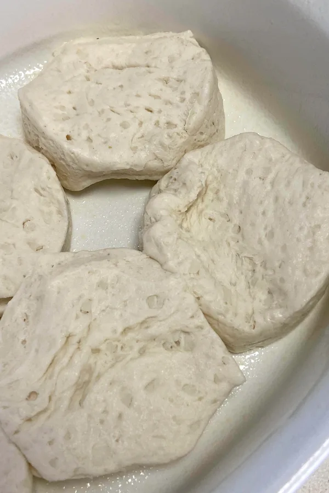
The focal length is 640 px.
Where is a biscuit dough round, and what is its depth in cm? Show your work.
Pixel: (122, 107)
Edges: (25, 128), (217, 87)
Span in the image = sqrt((217 - 25)**2 + (128 - 87)**2) = 196 px
Real span ~ 6.7 cm
Depth = focal length * real span / span in the image = 640 * 6.7 / 196 = 21.9 cm
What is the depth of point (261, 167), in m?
0.207
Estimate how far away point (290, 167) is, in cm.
20.5
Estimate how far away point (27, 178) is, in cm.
21.0
